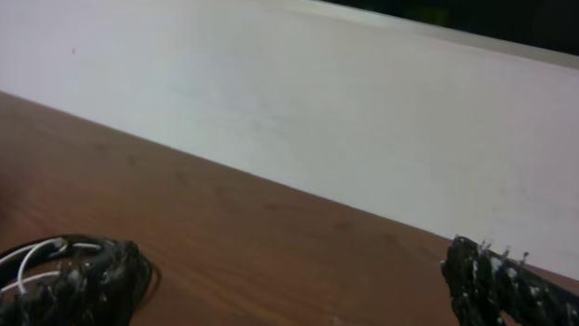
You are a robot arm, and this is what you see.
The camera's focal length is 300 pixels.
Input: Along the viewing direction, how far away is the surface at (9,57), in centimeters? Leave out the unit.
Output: 75.8
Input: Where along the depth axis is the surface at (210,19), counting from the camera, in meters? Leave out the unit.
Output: 0.604
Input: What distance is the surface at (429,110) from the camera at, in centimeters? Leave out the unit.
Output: 56.1
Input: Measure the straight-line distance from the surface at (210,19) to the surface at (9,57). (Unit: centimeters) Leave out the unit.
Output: 57.4
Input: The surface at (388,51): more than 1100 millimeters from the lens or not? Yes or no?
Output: No.
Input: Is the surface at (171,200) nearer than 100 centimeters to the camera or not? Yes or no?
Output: Yes.
